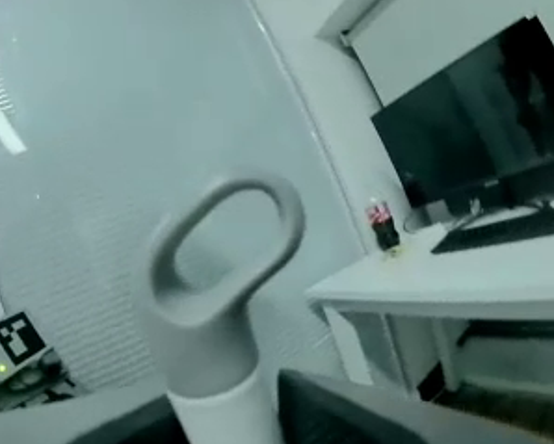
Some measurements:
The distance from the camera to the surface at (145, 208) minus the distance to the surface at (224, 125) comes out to -178 mm.
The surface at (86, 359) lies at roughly 567 mm from the camera.
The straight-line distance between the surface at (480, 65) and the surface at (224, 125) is 777 mm.
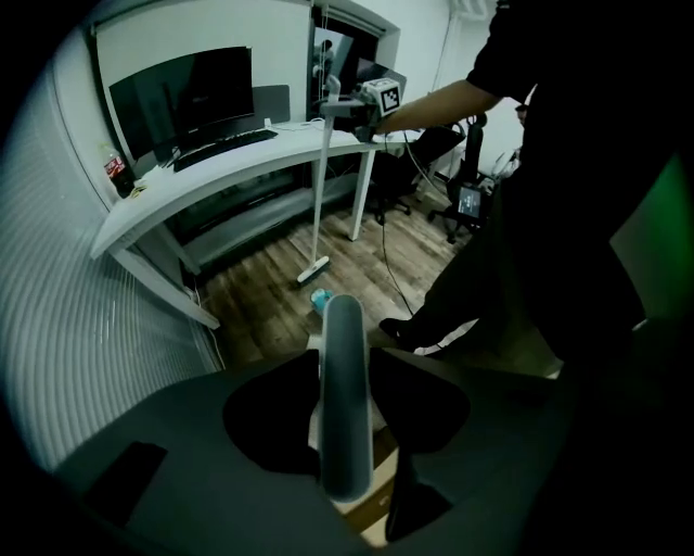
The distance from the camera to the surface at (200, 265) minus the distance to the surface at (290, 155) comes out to 477 mm.
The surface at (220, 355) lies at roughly 704 mm from the camera.
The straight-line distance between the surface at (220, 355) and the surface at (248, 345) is 174 mm.
